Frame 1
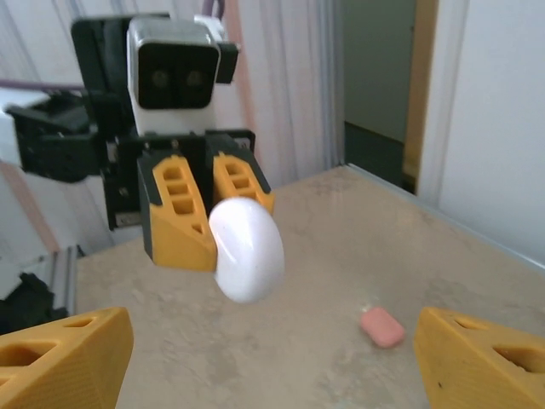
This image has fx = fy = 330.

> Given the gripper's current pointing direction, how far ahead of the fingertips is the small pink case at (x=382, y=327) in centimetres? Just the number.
27.4
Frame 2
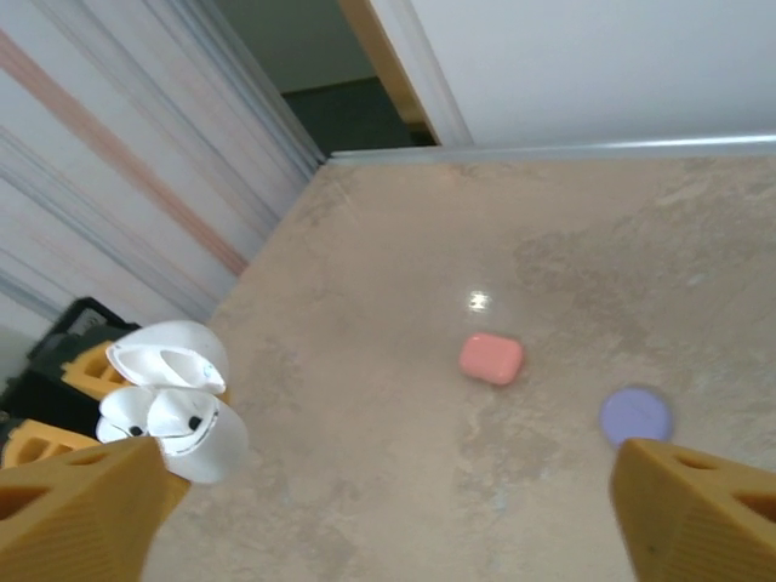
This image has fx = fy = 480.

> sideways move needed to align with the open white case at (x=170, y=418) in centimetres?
6.3 left
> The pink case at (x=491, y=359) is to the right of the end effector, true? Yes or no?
yes
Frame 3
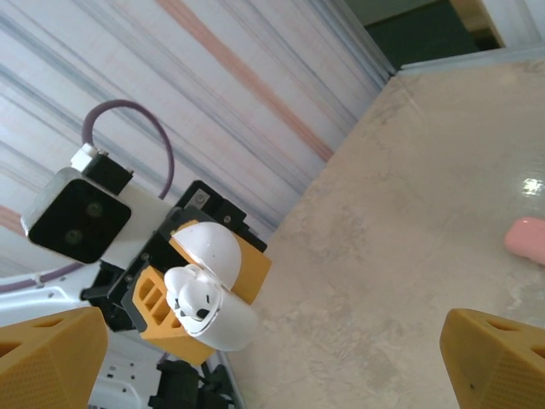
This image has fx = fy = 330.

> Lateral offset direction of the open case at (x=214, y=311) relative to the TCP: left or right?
left
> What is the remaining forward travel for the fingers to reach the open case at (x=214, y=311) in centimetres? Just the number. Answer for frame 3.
3.7
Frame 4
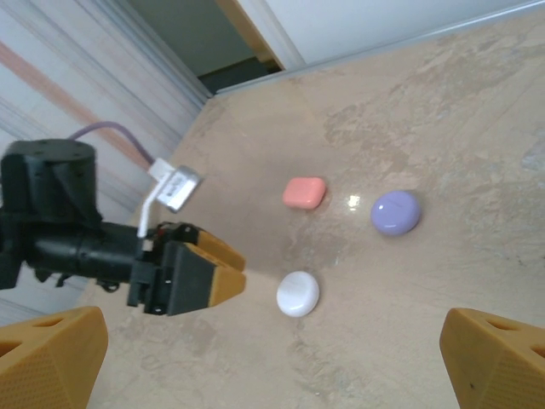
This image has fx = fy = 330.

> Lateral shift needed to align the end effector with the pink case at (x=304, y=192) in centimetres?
3.8 right
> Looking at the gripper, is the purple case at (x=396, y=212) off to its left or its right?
right
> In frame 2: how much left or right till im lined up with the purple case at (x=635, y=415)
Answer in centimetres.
18.5 right
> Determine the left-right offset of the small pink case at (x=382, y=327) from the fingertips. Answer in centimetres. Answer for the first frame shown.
15.1 right
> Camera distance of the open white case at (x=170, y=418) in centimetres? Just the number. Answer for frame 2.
13.3
